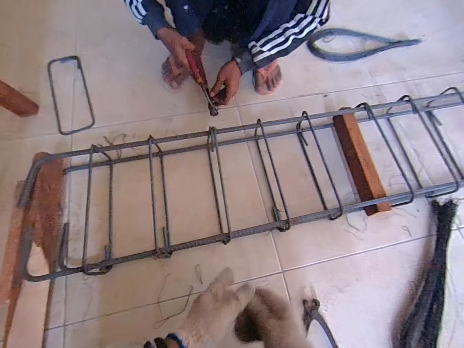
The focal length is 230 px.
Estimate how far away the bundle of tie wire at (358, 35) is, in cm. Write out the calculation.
Edges: (306, 42), (421, 41)
Actual size: about 41.4 cm
Size in the image = sqrt((421 - 306)^2 + (42 - 41)^2) = 115 px
Depth = focal length * actual size / size in the image = 230 * 41.4 / 115 = 82.8 cm
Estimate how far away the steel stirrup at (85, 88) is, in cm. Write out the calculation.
Edges: (62, 56), (78, 132)
Actual size: about 23.1 cm
Size in the image = sqrt((78 - 62)^2 + (132 - 56)^2) = 78 px
Depth = focal length * actual size / size in the image = 230 * 23.1 / 78 = 68.1 cm
